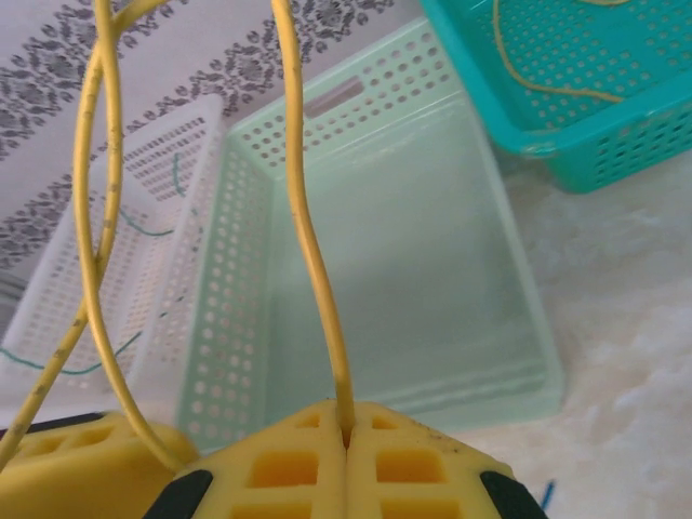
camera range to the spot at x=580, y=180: 11.0 in
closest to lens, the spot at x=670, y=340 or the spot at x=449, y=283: the spot at x=670, y=340
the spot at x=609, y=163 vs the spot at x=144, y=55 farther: the spot at x=144, y=55
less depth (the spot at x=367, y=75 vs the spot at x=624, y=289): the spot at x=624, y=289
